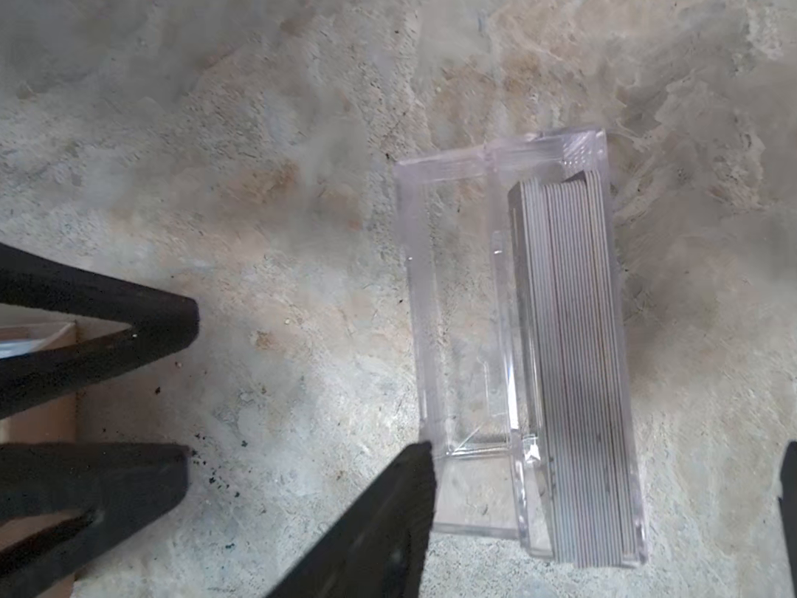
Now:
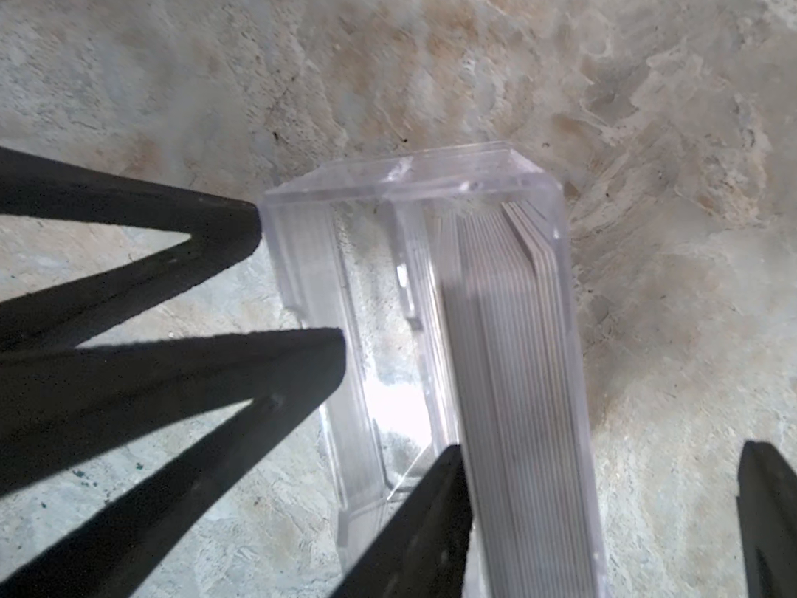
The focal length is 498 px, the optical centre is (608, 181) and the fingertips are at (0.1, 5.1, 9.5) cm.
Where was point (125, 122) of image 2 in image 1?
[277, 151]
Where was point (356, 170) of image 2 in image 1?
[448, 155]
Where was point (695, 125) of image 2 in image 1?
[704, 133]
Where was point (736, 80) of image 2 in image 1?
[734, 98]
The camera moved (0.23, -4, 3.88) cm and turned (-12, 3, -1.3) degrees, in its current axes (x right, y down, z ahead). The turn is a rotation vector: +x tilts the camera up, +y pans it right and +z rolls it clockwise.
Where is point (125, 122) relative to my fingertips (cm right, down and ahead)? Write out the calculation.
Same point in image 1: (277, 151)
Lens distortion: small
Corrected for the turn = (277, 151) rotated by (12, -3, 1.3) degrees = (226, 32)
Shift in x = 226 − 125 = 101 px
Pixels from centre = 226 − 608 = -382 px
Depth = (focal length × move right − pixels from centre × move ahead) ÷ shift = (498 × 0.23 − (-382) × 3.88) ÷ 101 = (114.54 − (-1482.16)) ÷ 101 = 1596.7 ÷ 101 = 15.8 cm
Right of the camera = (x − centre x) × depth ÷ focal length = (125 − 608) × 15.8 ÷ 498 = -15.3 cm
Down from the camera = (y − centre y) × depth ÷ focal length = (122 − 181) × 15.8 ÷ 498 = -1.9 cm
From the fingertips = (right, down, depth) − fingertips = (-15.3, -1.9, 15.8) − (0.1, 5.1, 9.5) = (-15.4, -7.0, 6.3) cm
Would the fingertips close on that exact spot? no
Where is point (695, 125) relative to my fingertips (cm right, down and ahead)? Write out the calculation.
Same point in image 1: (704, 133)
Lens distortion: small
Corrected for the turn = (704, 133) rotated by (12, -3, 1.3) degrees = (683, 27)
Shift in y = 27 − 125 = -98 px
Pixels from centre = 27 − 181 = -154 px
Depth = (focal length × move down − pixels from centre × move ahead) ÷ shift = (498 × (-4) − (-154) × 3.88) ÷ (-98) = (-1992 − (-597.52)) ÷ (-98) = -1394.48 ÷ (-98) = 14.2 cm
Right of the camera = (x − centre x) × depth ÷ focal length = (695 − 608) × 14.2 ÷ 498 = 2.5 cm
Down from the camera = (y − centre y) × depth ÷ focal length = (125 − 181) × 14.2 ÷ 498 = -1.6 cm
From the fingertips = (right, down, depth) − fingertips = (2.5, -1.6, 14.2) − (0.1, 5.1, 9.5) = (2.4, -6.7, 4.7) cm
Would the fingertips close on that exact spot? no
